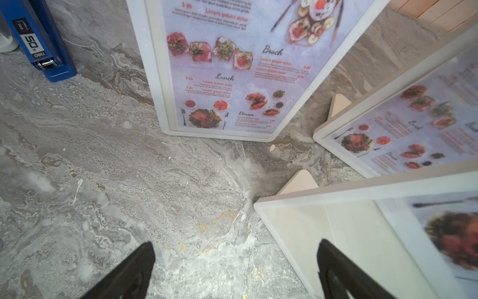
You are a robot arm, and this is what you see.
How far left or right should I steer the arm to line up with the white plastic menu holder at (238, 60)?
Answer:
0.3 cm right
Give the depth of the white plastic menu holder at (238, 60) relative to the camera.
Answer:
around 14.1 cm
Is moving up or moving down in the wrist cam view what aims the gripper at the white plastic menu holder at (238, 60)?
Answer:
up
